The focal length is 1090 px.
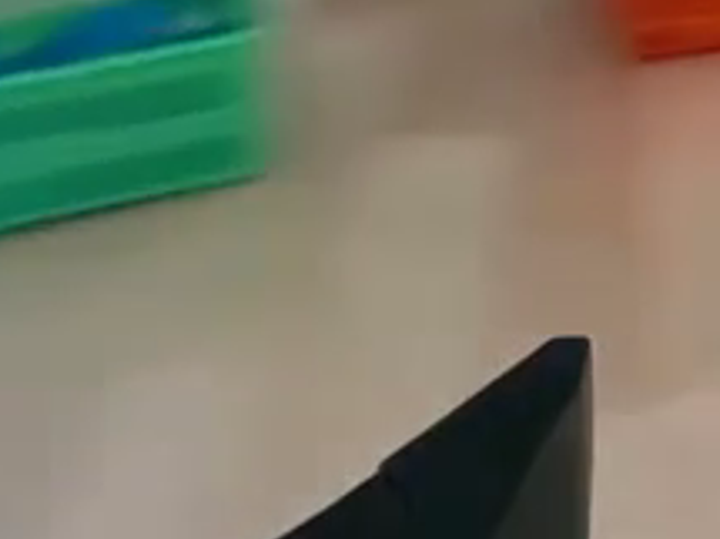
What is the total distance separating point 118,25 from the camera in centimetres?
46.0

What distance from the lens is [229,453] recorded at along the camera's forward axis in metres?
0.32

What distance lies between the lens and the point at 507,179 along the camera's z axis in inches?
16.01

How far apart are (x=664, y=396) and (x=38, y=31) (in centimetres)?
29.4

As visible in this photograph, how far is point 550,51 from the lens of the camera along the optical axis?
48.5 centimetres

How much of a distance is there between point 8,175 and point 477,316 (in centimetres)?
16.1

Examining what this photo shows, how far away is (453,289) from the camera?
36.0 cm

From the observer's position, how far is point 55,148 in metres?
0.39

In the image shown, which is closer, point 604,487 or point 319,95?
point 604,487

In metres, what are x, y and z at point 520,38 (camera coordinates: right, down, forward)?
(0.074, -0.107, 0.497)

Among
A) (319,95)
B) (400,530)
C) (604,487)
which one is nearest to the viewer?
(400,530)

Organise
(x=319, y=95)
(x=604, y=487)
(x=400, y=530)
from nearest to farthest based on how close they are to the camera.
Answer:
(x=400, y=530)
(x=604, y=487)
(x=319, y=95)

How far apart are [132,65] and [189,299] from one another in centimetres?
7.7

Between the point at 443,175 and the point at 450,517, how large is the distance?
13.70 inches

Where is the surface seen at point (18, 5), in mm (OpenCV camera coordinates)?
(-130, -105, 470)

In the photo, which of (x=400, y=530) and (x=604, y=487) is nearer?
(x=400, y=530)

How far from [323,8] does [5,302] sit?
227mm

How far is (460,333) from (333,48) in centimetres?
20.6

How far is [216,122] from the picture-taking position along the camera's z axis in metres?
0.40

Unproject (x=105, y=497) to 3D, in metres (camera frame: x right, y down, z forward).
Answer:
(-0.063, 0.059, 0.312)

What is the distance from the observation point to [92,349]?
1.179 ft

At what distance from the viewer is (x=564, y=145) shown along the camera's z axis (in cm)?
42.0
